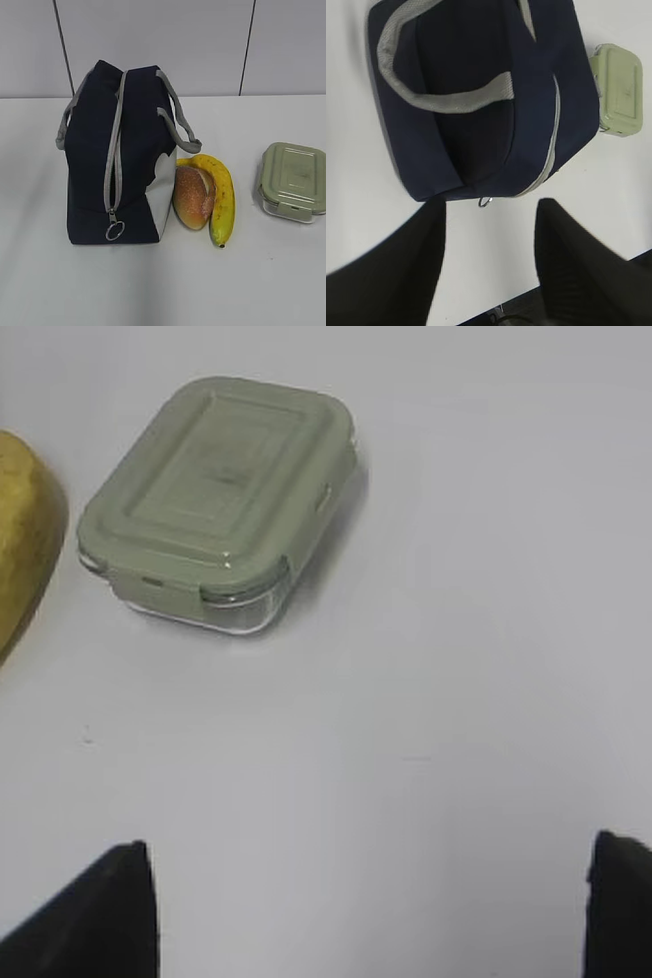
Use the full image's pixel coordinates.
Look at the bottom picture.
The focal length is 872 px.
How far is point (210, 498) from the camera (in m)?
0.404
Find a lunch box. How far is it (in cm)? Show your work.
Position in the image: (217, 501)
Edges: (130, 447), (317, 547)
Apparent size = √((317 - 130)² + (547 - 447)²) = 212 px
Real size ≈ 10.5 cm
Depth = focal length × real size / apparent size = 872 × 10.5 / 212 = 43.2 cm
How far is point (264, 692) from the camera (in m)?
0.414
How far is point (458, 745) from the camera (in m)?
0.391
